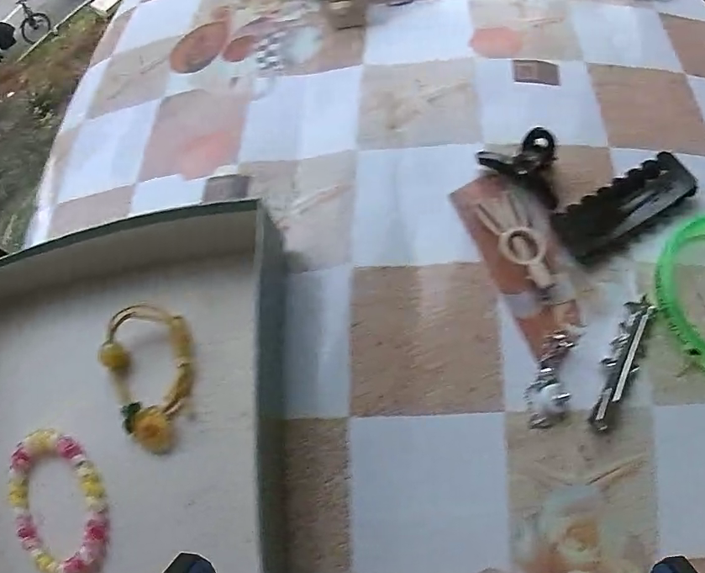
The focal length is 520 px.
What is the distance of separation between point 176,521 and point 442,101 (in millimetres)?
242

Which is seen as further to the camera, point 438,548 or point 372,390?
point 372,390

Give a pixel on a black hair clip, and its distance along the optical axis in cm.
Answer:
(623, 209), 21.7 cm

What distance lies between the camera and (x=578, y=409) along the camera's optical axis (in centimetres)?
19.1

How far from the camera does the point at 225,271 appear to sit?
0.241m

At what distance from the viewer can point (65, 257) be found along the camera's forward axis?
0.240m

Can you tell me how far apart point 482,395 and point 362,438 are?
0.171ft

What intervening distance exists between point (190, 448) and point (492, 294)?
14.7 centimetres

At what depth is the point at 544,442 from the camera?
0.620 ft

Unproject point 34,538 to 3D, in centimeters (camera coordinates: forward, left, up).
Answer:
(20.4, 16.7, -11.2)

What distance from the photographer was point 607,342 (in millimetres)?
200

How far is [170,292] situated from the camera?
242mm

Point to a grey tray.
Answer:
(276, 424)

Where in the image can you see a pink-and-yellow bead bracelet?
[57,503]

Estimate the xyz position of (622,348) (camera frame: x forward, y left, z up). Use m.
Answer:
(0.193, -0.111, -0.022)

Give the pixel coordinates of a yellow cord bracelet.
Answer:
[153, 374]

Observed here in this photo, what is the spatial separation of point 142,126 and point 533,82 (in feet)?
0.751

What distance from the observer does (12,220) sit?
158.5 cm

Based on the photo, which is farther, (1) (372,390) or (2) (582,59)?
(2) (582,59)

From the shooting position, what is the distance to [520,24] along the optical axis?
0.927 feet

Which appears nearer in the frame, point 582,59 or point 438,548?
point 438,548
